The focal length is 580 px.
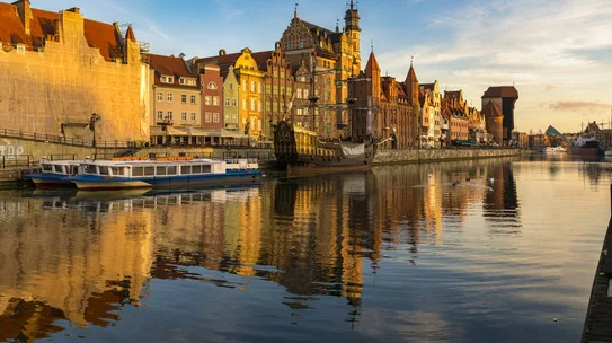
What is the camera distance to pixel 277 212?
36869 mm

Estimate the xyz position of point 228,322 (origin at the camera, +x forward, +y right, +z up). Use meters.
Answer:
(14.03, -1.89, -3.65)

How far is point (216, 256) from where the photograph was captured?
22.0m

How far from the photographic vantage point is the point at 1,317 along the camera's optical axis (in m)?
14.3

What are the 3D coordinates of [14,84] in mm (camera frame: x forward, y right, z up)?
(66329, -33358, 9987)

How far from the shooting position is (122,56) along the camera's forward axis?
79.3 meters

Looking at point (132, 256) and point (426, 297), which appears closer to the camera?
point (426, 297)

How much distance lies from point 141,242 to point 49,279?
712 cm

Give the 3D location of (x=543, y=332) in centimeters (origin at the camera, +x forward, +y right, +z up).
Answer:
(1309, 545, -368)

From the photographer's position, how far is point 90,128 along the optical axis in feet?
243

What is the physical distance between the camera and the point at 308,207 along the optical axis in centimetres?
4039

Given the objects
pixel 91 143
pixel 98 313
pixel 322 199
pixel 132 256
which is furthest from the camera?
pixel 91 143

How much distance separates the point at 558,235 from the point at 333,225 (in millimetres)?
11334

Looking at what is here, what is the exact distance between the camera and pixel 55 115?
70481 millimetres

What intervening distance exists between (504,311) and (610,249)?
19.1 ft

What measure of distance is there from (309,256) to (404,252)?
393 cm

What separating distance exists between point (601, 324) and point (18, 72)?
6942cm

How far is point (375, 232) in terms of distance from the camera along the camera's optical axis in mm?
28380

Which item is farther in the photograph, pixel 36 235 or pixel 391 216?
pixel 391 216

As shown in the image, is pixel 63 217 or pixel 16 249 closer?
pixel 16 249

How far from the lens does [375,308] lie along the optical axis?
49.6 ft

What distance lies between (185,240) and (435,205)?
21.6m

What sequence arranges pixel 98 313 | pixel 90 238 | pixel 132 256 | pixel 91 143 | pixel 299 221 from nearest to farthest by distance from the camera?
pixel 98 313 → pixel 132 256 → pixel 90 238 → pixel 299 221 → pixel 91 143
